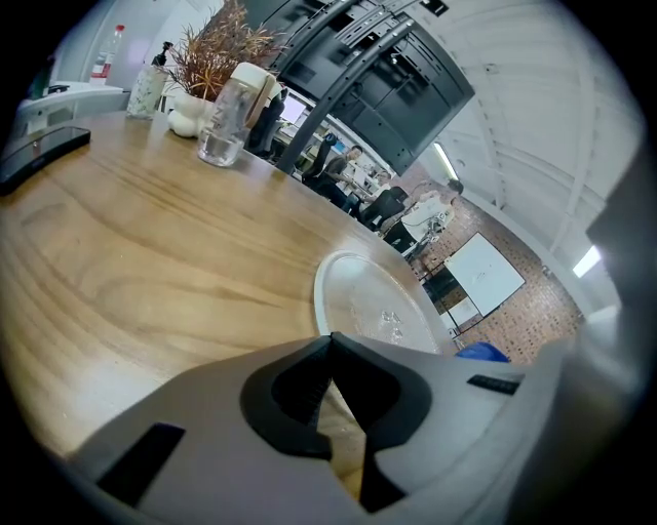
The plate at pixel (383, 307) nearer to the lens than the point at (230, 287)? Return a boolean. False
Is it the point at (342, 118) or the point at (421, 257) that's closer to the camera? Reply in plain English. The point at (342, 118) is in front.
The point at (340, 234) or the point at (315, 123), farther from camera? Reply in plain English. The point at (315, 123) is deeper.
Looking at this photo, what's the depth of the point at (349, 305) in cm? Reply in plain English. Looks like 16.9 cm.
